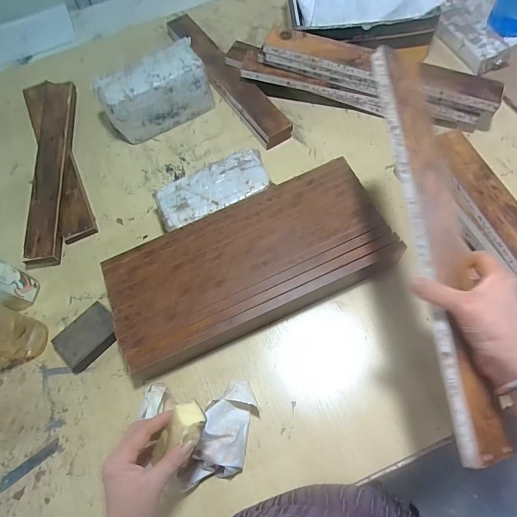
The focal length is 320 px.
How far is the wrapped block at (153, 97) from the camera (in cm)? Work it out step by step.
Edge pixels: (107, 117), (205, 69)
Real size ≈ 23.1 cm
Size in pixels = √((205 - 107)² + (117 - 69)²) = 109 px
Distance from the camera = focal length · real size / size in pixels = 320 · 23.1 / 109 = 67.8 cm
